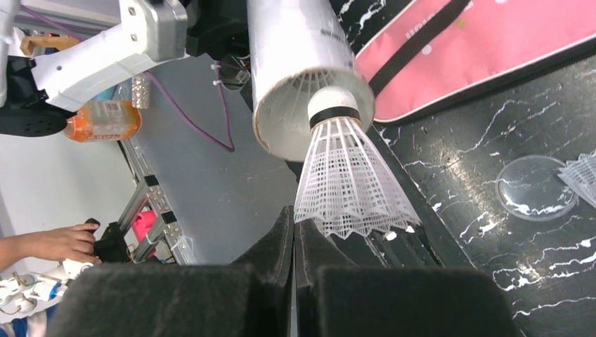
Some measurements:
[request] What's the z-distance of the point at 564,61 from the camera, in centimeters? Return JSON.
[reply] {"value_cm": 27.3}
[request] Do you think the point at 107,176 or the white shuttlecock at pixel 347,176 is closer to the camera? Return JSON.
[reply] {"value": "white shuttlecock at pixel 347,176"}
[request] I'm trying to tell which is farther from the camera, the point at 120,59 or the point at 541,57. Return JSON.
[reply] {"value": "point at 120,59"}
